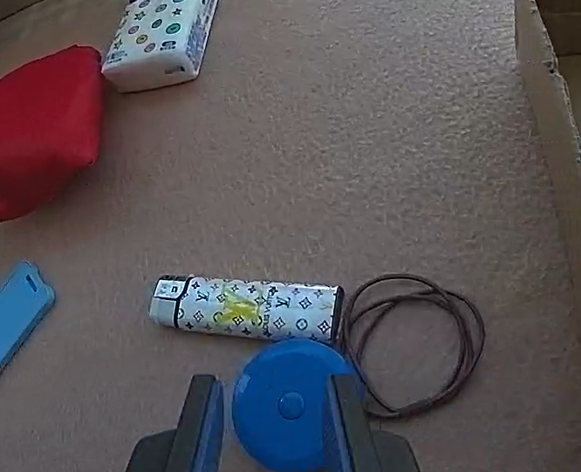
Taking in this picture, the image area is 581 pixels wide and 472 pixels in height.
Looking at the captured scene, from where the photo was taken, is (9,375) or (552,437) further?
(9,375)

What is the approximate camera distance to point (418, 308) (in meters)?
0.20

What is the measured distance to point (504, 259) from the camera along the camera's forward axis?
19.5 centimetres

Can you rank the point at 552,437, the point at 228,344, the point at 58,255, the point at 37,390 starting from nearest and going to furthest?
the point at 552,437 → the point at 228,344 → the point at 37,390 → the point at 58,255

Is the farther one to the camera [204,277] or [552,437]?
[204,277]

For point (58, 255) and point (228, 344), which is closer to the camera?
point (228, 344)

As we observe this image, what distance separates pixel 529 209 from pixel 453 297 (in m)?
0.05

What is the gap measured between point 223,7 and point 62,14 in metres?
0.16

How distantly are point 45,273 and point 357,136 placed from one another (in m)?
0.17

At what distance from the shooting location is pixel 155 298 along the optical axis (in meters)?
0.23

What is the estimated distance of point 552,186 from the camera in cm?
19.6

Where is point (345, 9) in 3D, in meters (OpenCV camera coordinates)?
(0.030, -0.121, 0.272)

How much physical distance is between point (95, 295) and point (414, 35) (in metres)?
0.20

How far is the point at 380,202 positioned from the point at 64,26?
29.1 centimetres

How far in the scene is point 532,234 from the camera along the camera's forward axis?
0.20m

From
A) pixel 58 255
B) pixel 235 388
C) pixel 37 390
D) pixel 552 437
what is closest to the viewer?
pixel 552 437

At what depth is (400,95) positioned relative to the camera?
239mm

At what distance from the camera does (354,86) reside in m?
0.25

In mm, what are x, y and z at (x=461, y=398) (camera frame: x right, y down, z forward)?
(61, 57, 181)

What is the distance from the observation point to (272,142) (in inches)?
9.88

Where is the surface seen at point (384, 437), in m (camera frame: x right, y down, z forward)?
(0.018, 0.037, 0.096)

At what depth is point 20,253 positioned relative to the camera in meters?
0.28

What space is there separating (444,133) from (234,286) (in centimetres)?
11.0
